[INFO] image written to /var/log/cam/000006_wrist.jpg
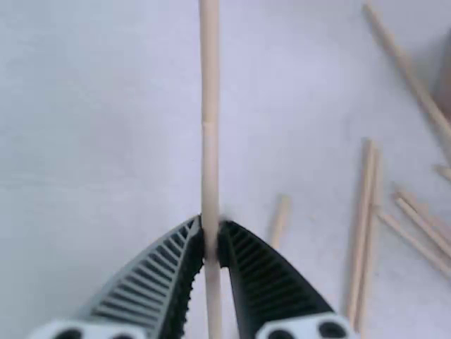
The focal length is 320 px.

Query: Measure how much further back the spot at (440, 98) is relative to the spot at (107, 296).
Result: In this image, the spot at (440, 98) is behind the spot at (107, 296) by roughly 0.11 m.
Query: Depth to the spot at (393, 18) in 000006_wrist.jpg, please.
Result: The spot at (393, 18) in 000006_wrist.jpg lies at roughly 0.20 m from the camera.
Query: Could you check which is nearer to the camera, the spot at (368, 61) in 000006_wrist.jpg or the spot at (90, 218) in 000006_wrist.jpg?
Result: Of the spot at (368, 61) in 000006_wrist.jpg and the spot at (90, 218) in 000006_wrist.jpg, the one in front from the camera's view is the spot at (368, 61) in 000006_wrist.jpg.
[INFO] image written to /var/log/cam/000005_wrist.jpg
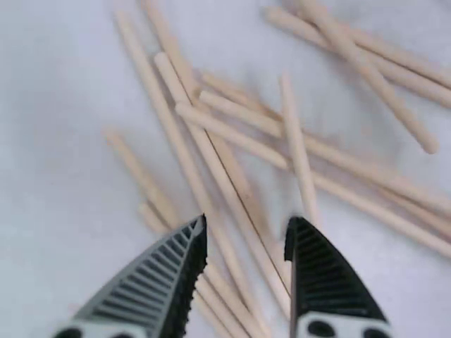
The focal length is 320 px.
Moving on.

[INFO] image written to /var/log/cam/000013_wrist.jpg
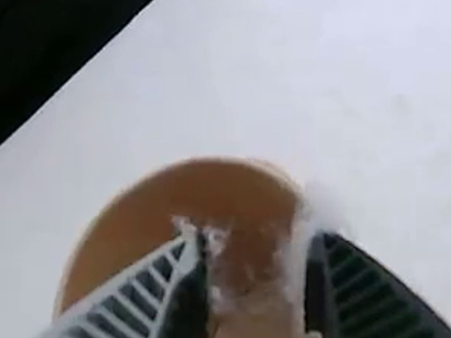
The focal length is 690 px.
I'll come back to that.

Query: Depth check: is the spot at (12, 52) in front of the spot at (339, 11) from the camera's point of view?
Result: no
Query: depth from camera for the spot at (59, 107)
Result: In camera coordinates, the spot at (59, 107) has a depth of 0.48 m.
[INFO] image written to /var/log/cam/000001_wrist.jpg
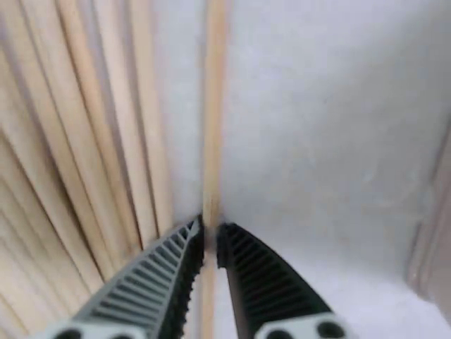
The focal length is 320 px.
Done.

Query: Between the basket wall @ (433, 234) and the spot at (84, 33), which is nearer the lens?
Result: Comparing how far the spot at (84, 33) and the basket wall @ (433, 234) are from the camera, the nearer is the spot at (84, 33).
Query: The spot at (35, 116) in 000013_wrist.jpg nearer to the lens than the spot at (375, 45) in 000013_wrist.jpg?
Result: no
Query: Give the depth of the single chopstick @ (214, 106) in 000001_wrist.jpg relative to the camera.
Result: The distance between the lens and the single chopstick @ (214, 106) in 000001_wrist.jpg is 0.11 m.
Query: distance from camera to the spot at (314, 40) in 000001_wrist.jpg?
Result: The distance between the lens and the spot at (314, 40) in 000001_wrist.jpg is 0.10 m.
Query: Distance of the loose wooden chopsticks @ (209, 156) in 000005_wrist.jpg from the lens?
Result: Relative to the camera, the loose wooden chopsticks @ (209, 156) in 000005_wrist.jpg sits at a depth of 0.14 m.
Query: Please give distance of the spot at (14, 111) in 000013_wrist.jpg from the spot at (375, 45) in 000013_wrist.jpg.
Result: Straight-line distance, the spot at (14, 111) in 000013_wrist.jpg to the spot at (375, 45) in 000013_wrist.jpg: 0.54 m.
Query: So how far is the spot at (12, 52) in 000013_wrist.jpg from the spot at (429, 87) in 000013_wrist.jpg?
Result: The vector from the spot at (12, 52) in 000013_wrist.jpg to the spot at (429, 87) in 000013_wrist.jpg has a length of 0.55 m.
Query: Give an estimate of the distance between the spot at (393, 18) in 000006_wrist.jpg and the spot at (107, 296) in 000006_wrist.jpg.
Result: Measured in 3D, the distance from the spot at (393, 18) in 000006_wrist.jpg to the spot at (107, 296) in 000006_wrist.jpg is 0.22 m.
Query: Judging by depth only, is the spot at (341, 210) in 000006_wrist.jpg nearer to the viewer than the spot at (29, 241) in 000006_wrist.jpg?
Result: yes
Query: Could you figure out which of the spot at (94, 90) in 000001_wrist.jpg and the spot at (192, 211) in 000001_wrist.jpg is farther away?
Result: Comparing how far the spot at (94, 90) in 000001_wrist.jpg and the spot at (192, 211) in 000001_wrist.jpg are from the camera, the farther is the spot at (192, 211) in 000001_wrist.jpg.
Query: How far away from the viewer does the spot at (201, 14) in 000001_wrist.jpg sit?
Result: Relative to the camera, the spot at (201, 14) in 000001_wrist.jpg sits at a depth of 0.09 m.
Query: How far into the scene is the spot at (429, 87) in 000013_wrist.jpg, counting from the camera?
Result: Relative to the camera, the spot at (429, 87) in 000013_wrist.jpg sits at a depth of 0.37 m.
